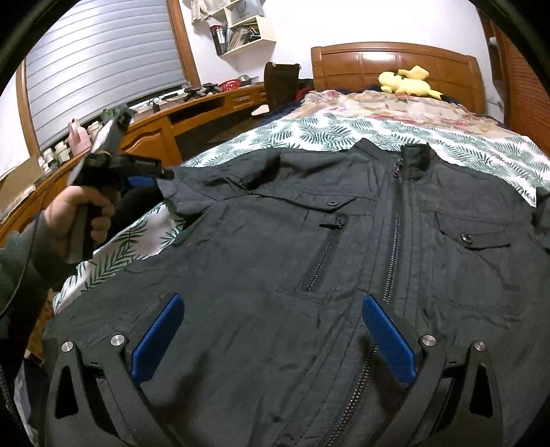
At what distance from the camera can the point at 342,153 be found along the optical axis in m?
0.37

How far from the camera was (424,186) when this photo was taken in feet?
0.84

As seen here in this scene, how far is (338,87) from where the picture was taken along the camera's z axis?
1281 mm

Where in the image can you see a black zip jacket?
(309, 261)

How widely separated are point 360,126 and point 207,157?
48.6cm

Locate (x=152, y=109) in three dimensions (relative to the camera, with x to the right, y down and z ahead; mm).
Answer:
(-805, -848, 1087)

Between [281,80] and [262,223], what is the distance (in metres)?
1.20

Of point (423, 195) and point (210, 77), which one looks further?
point (210, 77)

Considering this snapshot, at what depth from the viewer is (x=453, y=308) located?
0.375ft

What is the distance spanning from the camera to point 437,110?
0.76 meters

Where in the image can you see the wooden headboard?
(395,58)

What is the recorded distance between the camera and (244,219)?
266mm

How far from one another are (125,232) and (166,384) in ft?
0.98

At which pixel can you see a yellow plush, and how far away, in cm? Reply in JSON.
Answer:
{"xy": [409, 83], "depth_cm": 90.2}

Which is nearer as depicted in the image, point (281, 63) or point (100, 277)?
point (100, 277)

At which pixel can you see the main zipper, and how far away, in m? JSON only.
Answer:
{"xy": [392, 248], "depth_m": 0.182}

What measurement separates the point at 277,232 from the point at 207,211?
4.68 inches

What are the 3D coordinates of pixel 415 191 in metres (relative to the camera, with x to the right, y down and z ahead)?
(0.198, -0.064, 0.253)

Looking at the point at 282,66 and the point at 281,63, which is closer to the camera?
the point at 282,66

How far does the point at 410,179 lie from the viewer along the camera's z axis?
0.28 metres

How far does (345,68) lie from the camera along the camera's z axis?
1.17 meters
